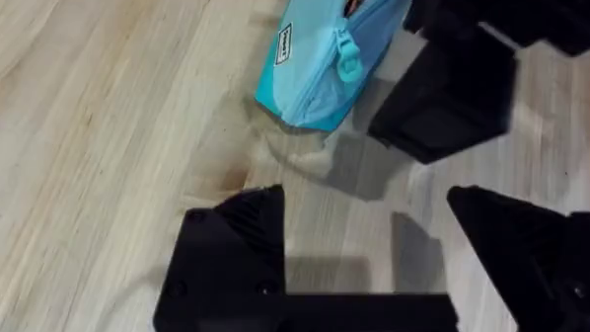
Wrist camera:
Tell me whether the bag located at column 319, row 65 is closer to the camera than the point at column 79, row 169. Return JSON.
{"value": true}
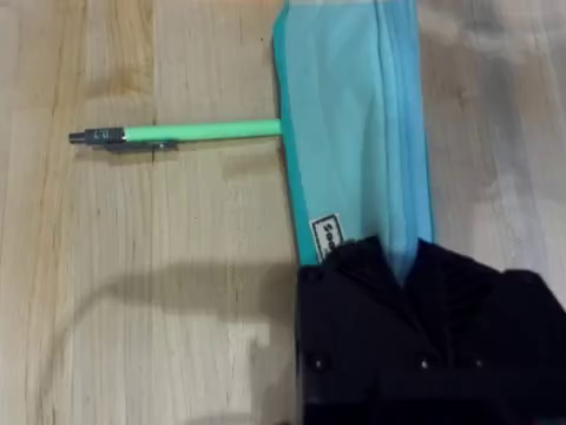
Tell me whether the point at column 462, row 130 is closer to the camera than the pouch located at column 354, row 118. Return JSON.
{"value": false}
